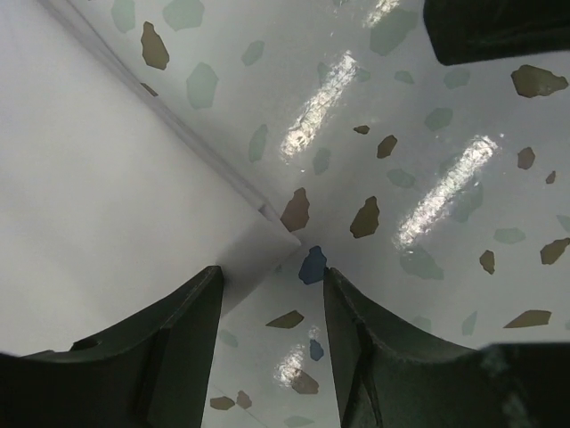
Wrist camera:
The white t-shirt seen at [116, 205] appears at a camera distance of fifteen centimetres.
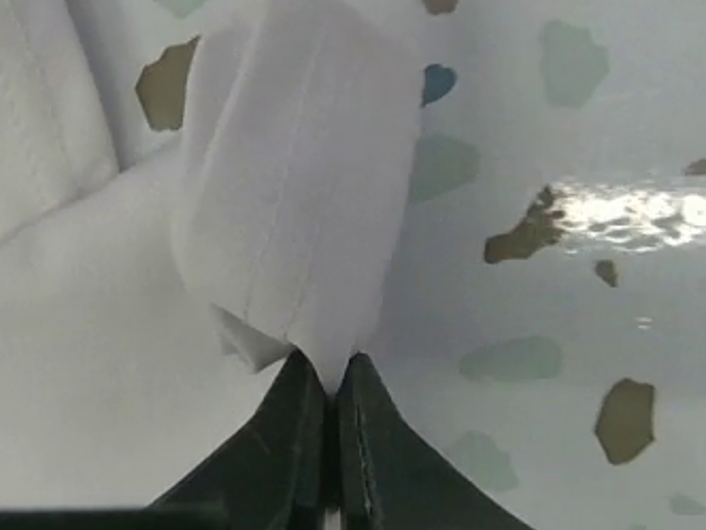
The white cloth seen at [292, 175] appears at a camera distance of fifteen centimetres.
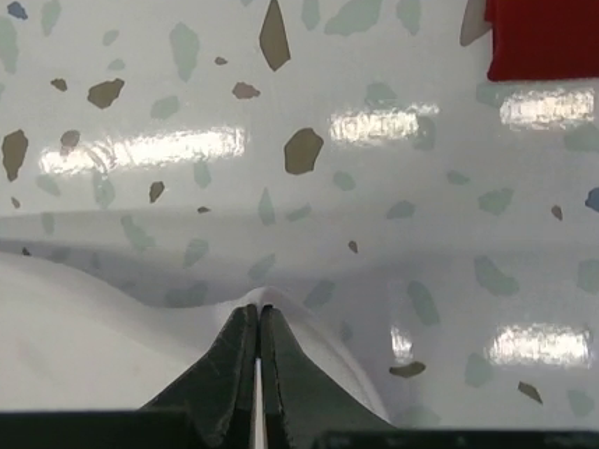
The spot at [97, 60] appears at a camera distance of twenty-three centimetres.
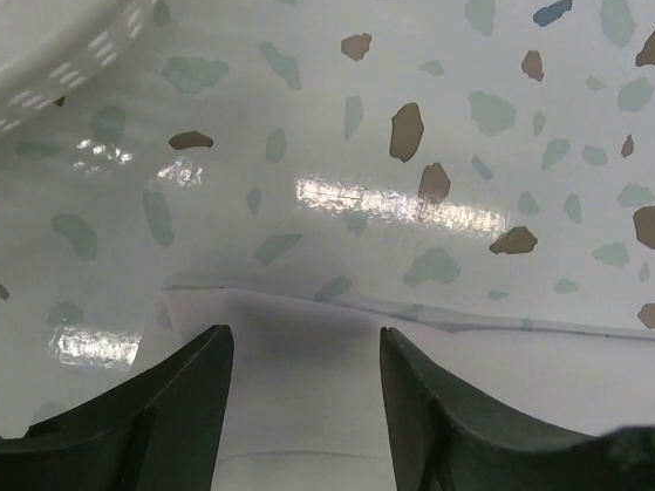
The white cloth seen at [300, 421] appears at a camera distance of seventeen centimetres.
